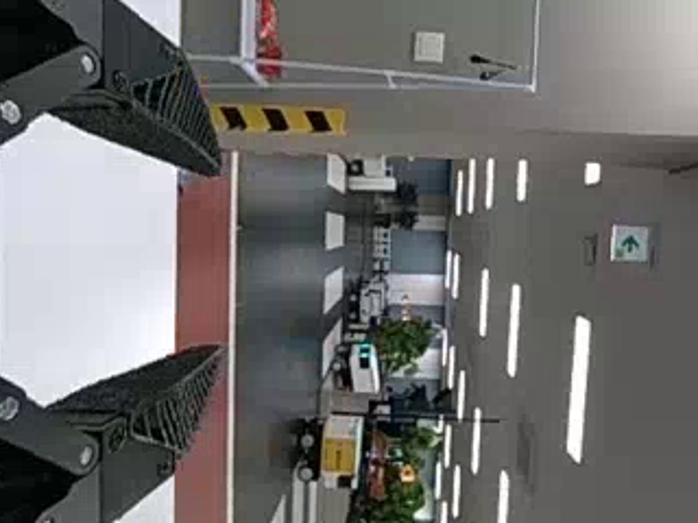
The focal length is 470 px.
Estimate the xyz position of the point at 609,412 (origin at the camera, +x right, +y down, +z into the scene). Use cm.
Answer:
(197.2, 115.1, 339.3)

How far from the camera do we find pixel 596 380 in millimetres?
3676

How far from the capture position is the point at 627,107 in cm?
190.9

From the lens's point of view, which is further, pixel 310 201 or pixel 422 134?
pixel 310 201

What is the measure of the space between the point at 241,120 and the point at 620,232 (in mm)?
2342

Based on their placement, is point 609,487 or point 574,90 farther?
point 609,487

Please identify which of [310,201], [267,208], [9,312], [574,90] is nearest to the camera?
[9,312]

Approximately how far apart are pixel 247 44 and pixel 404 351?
8.134 m

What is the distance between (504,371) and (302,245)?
3.702 m

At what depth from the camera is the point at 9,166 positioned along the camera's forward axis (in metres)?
0.354

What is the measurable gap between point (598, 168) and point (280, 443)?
12.623 ft

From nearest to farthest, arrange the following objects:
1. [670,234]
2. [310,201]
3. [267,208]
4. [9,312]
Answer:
[9,312] < [670,234] < [267,208] < [310,201]

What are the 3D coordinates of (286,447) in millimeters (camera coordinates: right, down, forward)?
(-618, 1891, 4857)

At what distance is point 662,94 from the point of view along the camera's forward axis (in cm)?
188.7

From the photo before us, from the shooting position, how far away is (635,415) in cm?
301.1

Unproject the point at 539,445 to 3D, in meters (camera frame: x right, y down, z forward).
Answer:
(2.122, 2.052, 5.061)

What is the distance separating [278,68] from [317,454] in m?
4.651

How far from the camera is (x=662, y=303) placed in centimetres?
275.9

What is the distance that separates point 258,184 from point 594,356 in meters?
3.045

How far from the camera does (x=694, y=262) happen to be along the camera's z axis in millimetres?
2447

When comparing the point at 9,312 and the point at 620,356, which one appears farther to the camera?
the point at 620,356

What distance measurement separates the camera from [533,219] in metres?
5.706

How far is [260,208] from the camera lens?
12.357ft
